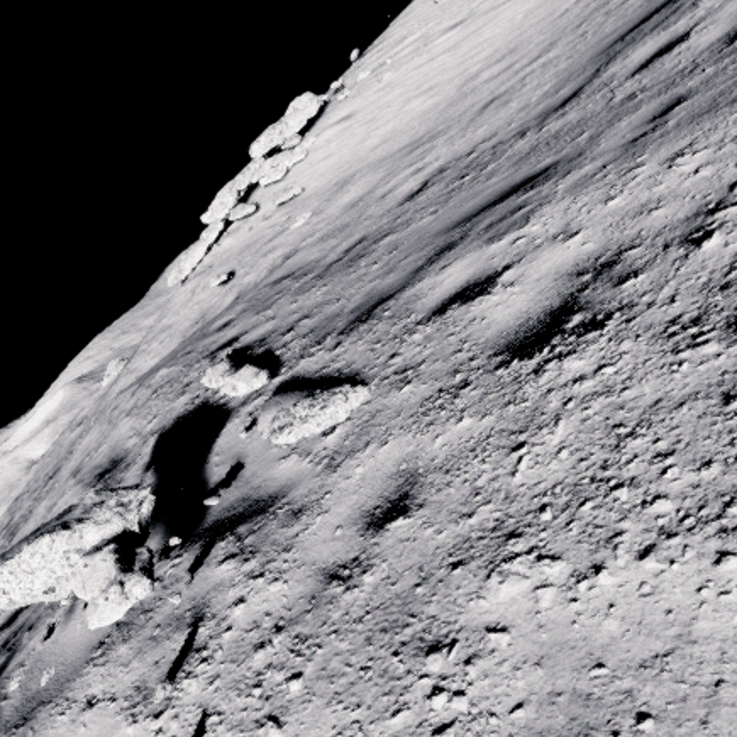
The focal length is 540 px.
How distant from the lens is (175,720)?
2.37 meters

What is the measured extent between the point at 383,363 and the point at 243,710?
8.29 ft

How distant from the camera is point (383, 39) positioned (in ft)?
79.9

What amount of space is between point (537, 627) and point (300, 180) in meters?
15.0

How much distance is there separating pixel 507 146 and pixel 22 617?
797cm

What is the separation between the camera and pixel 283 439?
12.5ft

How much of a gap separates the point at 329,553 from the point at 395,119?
13.6 metres

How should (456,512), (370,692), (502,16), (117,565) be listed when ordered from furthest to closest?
(502,16)
(117,565)
(456,512)
(370,692)

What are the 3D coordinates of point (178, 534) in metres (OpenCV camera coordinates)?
(-1.43, 1.25, 3.85)

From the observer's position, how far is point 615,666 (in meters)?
1.61

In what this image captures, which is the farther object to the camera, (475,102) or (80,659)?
(475,102)

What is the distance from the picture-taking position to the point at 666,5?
7560 mm

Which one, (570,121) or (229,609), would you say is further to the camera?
(570,121)

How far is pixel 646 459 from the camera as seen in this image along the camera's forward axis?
7.04ft

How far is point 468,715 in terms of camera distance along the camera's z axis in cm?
171

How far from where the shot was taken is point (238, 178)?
1808 centimetres

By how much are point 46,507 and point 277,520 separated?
31.8 feet

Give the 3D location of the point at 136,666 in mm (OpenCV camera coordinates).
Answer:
(-1336, 1714, 2866)

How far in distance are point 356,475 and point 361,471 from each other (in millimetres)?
36

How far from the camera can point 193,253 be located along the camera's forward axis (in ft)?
53.3

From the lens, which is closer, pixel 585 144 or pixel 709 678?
pixel 709 678

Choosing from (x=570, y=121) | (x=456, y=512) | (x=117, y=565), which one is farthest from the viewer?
(x=570, y=121)

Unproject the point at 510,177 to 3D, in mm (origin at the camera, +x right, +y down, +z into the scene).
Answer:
(1483, -2023, 6192)
